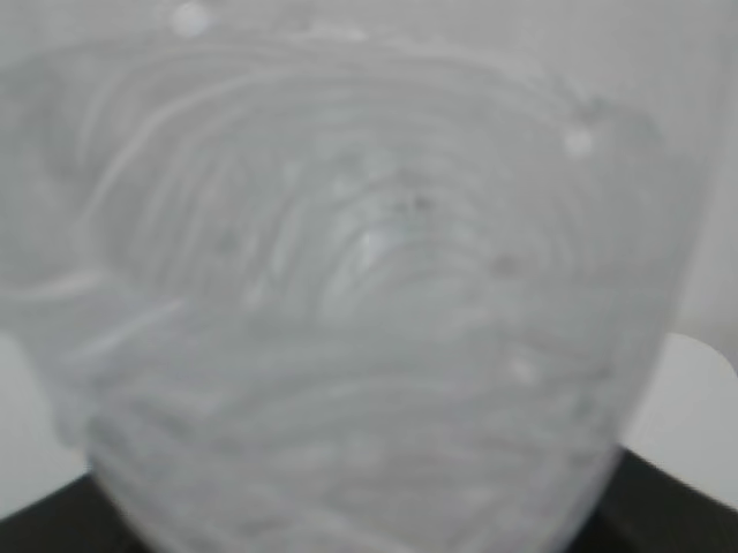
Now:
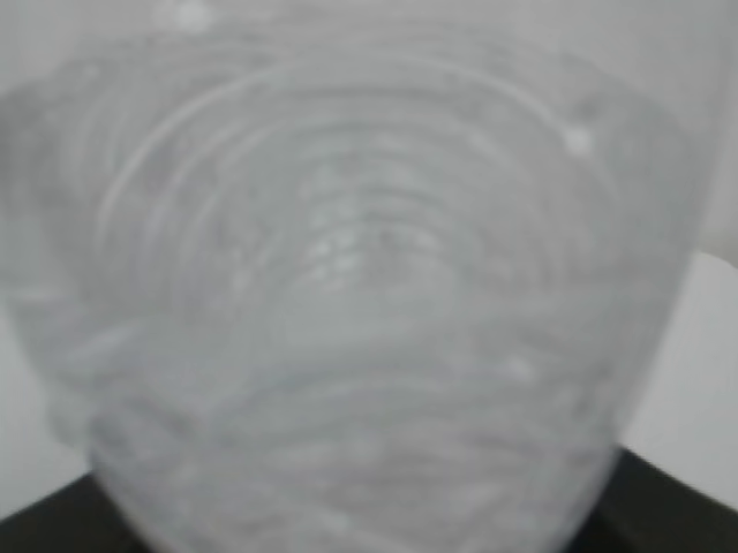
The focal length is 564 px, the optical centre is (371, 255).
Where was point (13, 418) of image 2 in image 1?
out of view
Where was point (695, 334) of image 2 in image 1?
[686, 432]
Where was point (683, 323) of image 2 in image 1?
[672, 417]
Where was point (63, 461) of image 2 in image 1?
out of view
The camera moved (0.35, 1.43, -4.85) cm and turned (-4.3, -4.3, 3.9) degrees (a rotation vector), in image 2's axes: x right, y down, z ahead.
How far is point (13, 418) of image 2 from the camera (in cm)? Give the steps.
In image 1: out of view, so can't triangulate
Estimated depth ≈ 31.7 cm
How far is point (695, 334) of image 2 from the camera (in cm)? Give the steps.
In image 1: (686, 432)
Lens distortion: small
With the camera's turn undone = (686, 432) rotated by (4.3, 4.3, -3.9) degrees = (748, 370)
Disparity in x = 748 − 695 = 53 px
Pixels from centre = 748 − 371 = 377 px
Depth = (focal length × move right − pixels from centre × move ahead) ÷ disparity = (564 × 0.35 − 377 × (-4.85)) ÷ 53 = (197.4 − (-1828.45)) ÷ 53 = 2025.85 ÷ 53 = 38.2 cm
